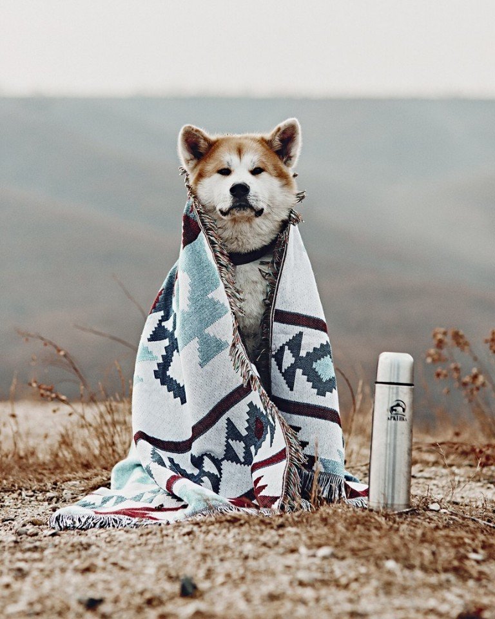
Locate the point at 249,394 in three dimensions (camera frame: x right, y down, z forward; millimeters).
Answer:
(12, 452, 3537)

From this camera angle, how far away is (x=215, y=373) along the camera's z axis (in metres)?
3.56

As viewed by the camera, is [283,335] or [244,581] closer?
[244,581]

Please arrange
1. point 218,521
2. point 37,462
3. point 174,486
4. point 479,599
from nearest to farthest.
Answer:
1. point 479,599
2. point 218,521
3. point 174,486
4. point 37,462

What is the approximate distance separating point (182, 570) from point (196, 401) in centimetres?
139

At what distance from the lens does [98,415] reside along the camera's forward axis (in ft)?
17.2

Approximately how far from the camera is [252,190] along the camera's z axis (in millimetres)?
3508

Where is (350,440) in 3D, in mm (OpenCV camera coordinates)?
(922, 1171, 5949)

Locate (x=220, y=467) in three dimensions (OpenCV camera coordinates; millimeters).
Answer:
(-146, 865, 3623)

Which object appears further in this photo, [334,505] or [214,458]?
[214,458]

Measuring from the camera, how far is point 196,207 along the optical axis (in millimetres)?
3639

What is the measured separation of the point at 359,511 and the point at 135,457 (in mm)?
1591

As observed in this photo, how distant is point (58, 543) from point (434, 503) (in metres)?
1.87

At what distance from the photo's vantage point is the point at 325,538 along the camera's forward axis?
249 centimetres

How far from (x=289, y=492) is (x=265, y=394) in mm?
505

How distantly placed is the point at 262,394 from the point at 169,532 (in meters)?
0.88

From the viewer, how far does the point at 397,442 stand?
2.91 m

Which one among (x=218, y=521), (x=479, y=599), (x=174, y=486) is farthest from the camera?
(x=174, y=486)

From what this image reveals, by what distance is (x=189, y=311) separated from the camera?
3594 millimetres

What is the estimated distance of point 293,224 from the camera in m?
3.70

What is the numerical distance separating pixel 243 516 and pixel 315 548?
0.52 metres

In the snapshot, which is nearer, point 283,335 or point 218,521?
point 218,521

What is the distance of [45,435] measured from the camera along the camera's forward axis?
5027mm
